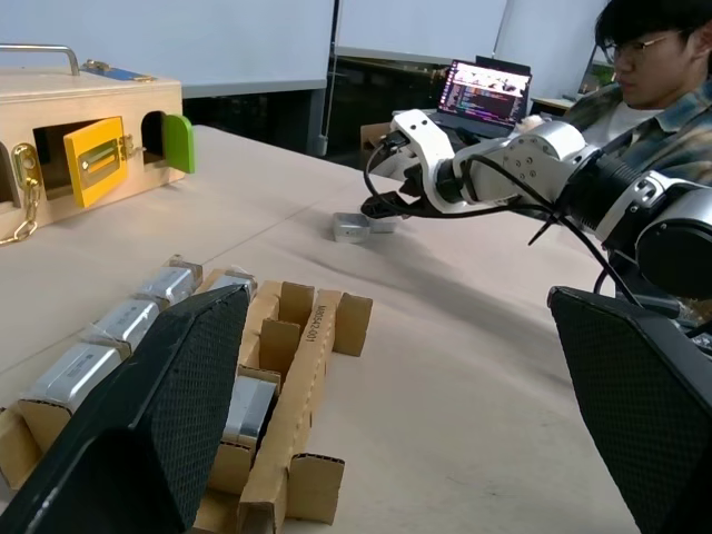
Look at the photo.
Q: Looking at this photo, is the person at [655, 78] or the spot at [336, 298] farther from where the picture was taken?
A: the person at [655, 78]
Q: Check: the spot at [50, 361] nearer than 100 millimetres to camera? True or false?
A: false
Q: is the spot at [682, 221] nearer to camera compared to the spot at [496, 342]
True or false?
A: true
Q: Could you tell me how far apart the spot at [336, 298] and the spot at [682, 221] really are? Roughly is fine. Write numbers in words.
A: two hundred thirty-nine millimetres
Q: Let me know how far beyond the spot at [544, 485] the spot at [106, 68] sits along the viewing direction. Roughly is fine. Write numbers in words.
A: two hundred eighty-four millimetres
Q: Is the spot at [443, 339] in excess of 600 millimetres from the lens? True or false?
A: false
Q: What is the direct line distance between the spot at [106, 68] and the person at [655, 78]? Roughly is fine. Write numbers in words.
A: nine hundred sixty-one millimetres
